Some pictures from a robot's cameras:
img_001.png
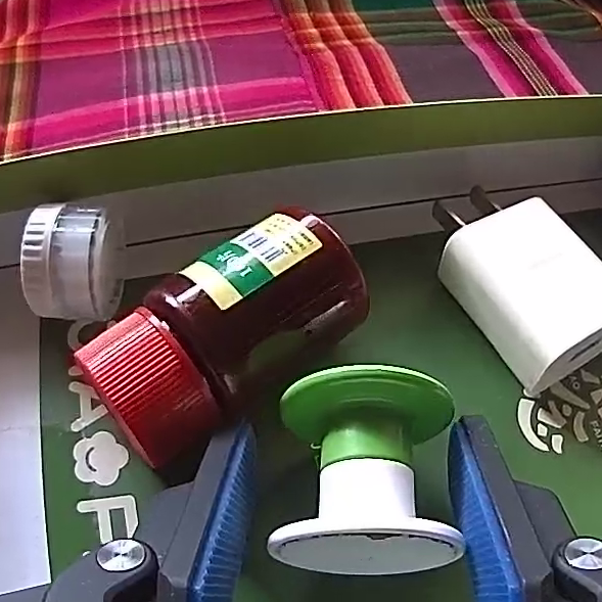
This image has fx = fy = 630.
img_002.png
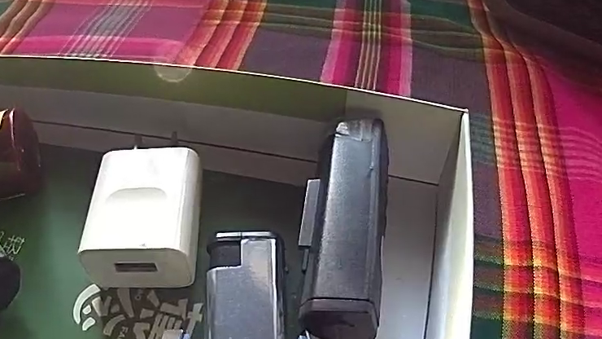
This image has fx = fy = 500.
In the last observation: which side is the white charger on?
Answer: left
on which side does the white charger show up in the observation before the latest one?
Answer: right
